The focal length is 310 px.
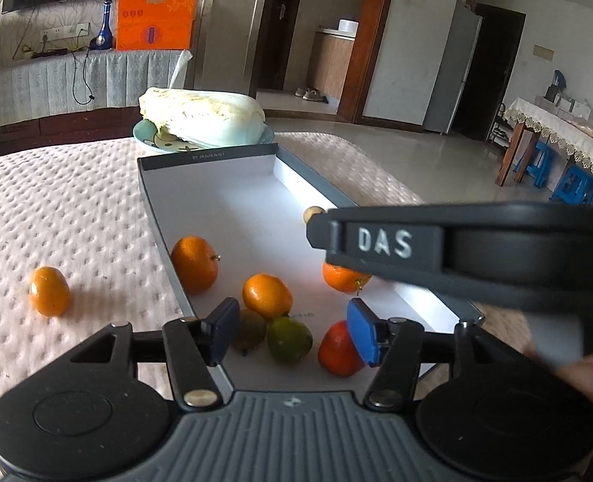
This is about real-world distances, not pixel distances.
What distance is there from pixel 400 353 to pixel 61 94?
6.011 ft

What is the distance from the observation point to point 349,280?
0.775 ft

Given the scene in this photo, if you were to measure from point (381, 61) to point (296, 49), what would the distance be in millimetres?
1240

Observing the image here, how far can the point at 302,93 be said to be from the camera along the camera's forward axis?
10.213 feet

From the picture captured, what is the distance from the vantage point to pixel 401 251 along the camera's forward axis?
71 millimetres

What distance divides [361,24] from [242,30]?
1.109m

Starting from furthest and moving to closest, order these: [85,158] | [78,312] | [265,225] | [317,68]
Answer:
[317,68] > [85,158] > [265,225] > [78,312]

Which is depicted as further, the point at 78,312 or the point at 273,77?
the point at 273,77

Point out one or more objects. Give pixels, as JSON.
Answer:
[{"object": "small brown fruit", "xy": [311, 212]}]

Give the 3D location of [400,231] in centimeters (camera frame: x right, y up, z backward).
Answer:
(2.5, 0.2, -7.1)

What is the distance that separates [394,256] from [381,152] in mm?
2266

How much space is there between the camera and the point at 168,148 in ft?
1.339

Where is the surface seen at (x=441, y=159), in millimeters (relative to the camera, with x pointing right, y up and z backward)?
(1240, 690, -2404)

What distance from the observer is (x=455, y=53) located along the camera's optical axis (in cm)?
247.0

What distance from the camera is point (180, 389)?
6.3 cm

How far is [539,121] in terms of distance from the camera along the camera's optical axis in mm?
1665

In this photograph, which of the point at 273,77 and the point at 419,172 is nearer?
the point at 419,172

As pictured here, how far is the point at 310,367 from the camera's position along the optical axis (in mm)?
190
